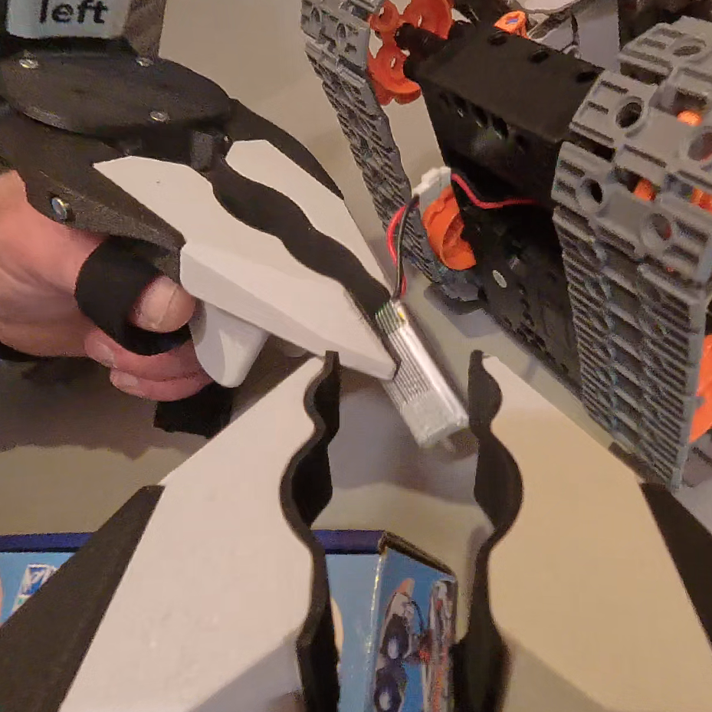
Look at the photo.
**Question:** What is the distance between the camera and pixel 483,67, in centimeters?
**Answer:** 16.4 centimeters.

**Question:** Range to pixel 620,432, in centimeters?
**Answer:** 18.2 centimeters.

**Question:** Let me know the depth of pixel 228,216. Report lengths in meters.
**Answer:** 0.187 meters.

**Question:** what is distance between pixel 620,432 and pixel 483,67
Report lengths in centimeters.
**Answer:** 11.0 centimeters.

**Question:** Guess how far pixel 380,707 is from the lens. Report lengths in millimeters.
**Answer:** 165 millimeters.

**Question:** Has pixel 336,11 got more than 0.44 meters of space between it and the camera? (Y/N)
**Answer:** N.

